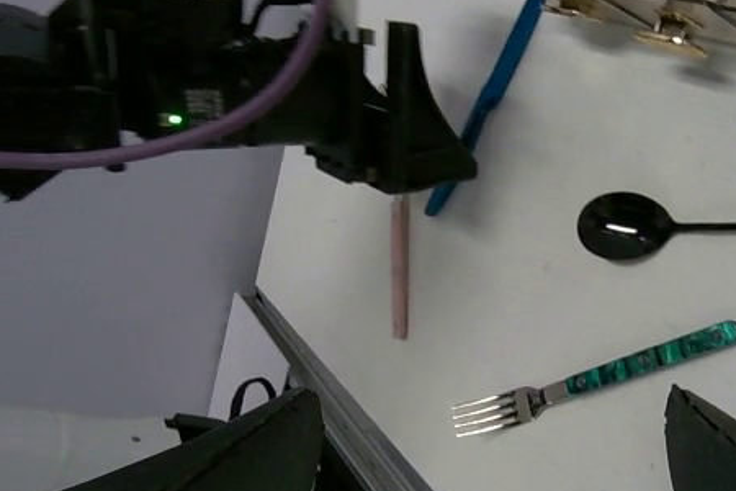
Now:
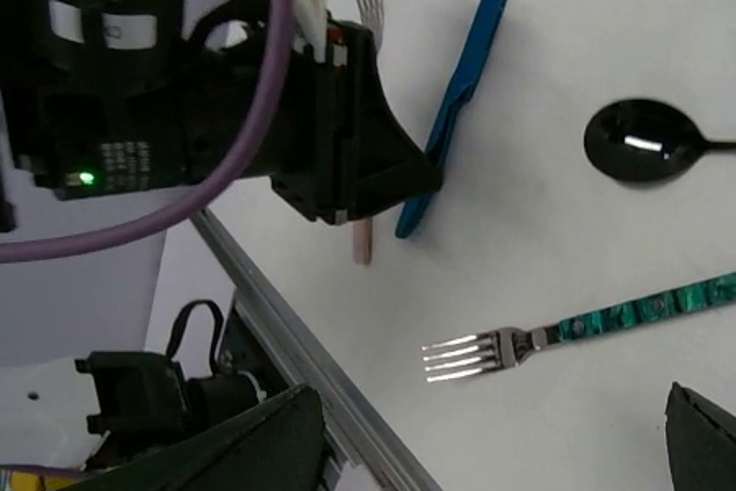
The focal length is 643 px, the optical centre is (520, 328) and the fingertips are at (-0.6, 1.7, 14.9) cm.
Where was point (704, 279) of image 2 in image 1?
[679, 336]
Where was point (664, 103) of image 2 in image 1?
[641, 195]
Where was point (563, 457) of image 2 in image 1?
out of view
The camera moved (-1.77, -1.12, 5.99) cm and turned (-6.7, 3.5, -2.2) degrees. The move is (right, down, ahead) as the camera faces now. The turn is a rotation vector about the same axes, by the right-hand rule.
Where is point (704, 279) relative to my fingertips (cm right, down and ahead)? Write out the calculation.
Same point in image 1: (679, 336)
Lens distortion: small
With the camera's turn undone = (679, 336) rotated by (6.7, -3.5, 2.2) degrees = (640, 266)
Parallax in x = 640 − 704 = -64 px
Pixels from centre = 640 − 520 = 120 px
Depth = (focal length × move right − pixels from centre × move ahead) ÷ parallax = (643 × (-1.77) − 120 × 5.99) ÷ (-64) = (-1138.11 − 718.8) ÷ (-64) = -1856.91 ÷ (-64) = 29.0 cm
Right of the camera = (x − centre x) × depth ÷ focal length = (704 − 520) × 29.0 ÷ 643 = 8.3 cm
Down from the camera = (y − centre y) × depth ÷ focal length = (279 − 328) × 29.0 ÷ 643 = -2.2 cm
Offset = (right, down, depth) − fingertips = (8.3, -2.2, 29.0) − (-0.6, 1.7, 14.9) = (8.9, -3.9, 14.1) cm
If I closed now, would that point be between the fingertips? no
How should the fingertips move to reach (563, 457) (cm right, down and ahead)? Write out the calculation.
Same point in image 1: out of view, so can't triangulate
Estimated depth ≈ 34.8 cm
Right of the camera = (x − centre x) × depth ÷ focal length = (563 − 520) × 34.8 ÷ 643 = 2.3 cm
Down from the camera = (y − centre y) × depth ÷ focal length = (457 − 328) × 34.8 ÷ 643 = 7.0 cm
Offset = (right, down, depth) − fingertips = (2.3, 7.0, 34.8) − (-0.6, 1.7, 14.9) = (2.9, 5.3, 19.9) cm
If I closed now, would that point be between the fingertips? no
